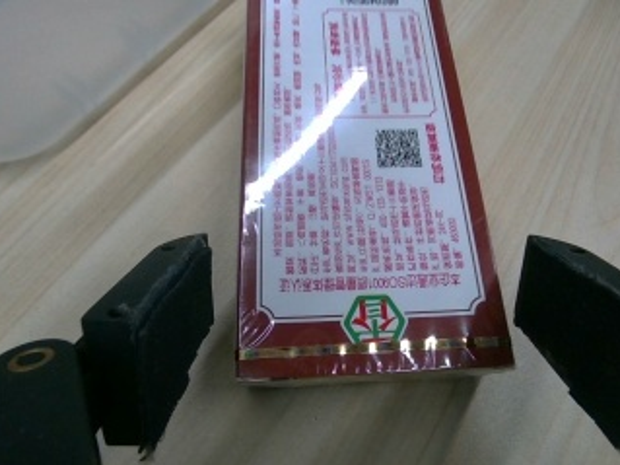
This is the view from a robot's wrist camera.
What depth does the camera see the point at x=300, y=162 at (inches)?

4.2in or so.

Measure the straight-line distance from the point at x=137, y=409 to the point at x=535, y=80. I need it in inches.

Looks like 6.2in.

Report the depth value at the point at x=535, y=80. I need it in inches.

Estimated at 5.8in.

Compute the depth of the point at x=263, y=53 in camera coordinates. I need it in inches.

Estimated at 4.7in.

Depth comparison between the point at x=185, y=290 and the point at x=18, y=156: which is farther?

Looks like the point at x=18, y=156.

